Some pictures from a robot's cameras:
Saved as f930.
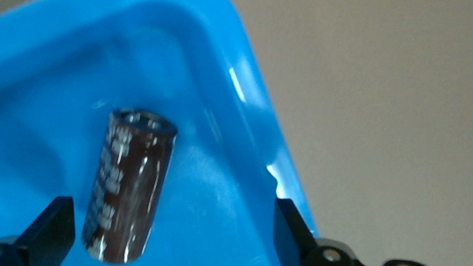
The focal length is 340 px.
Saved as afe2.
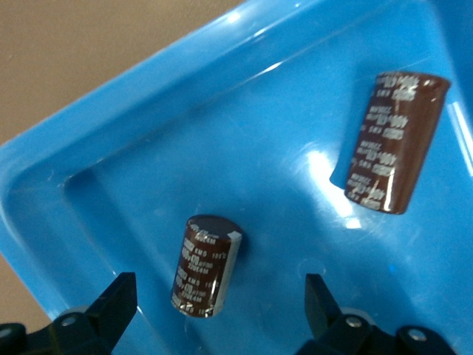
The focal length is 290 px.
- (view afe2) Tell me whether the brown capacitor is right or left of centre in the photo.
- right
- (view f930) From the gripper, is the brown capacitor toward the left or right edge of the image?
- left
